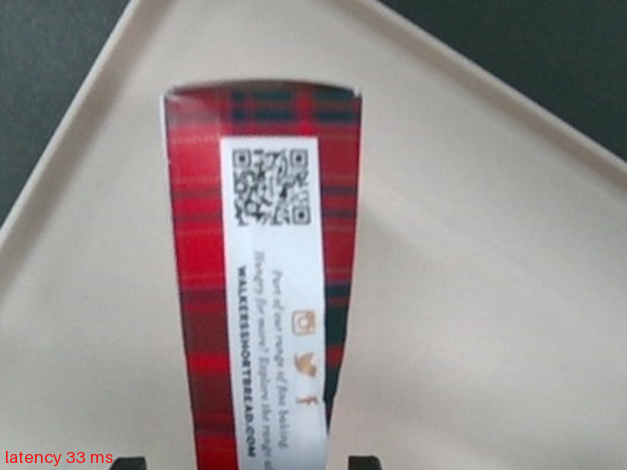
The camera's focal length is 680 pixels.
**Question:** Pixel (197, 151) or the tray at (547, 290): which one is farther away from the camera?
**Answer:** tray at (547, 290)

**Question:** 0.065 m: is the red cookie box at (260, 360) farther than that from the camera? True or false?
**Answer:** True.

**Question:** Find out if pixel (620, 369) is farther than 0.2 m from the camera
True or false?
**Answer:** True.

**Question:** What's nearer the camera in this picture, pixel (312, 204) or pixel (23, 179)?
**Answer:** pixel (312, 204)

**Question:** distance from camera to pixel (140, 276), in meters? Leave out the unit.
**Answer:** 0.231

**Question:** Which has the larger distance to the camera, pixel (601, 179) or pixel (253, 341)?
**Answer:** pixel (601, 179)

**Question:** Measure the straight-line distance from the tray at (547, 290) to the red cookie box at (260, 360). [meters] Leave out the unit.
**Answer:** 0.159

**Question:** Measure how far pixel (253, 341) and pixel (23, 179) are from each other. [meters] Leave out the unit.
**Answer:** 0.135

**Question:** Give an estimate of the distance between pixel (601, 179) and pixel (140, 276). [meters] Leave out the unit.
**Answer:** 0.171

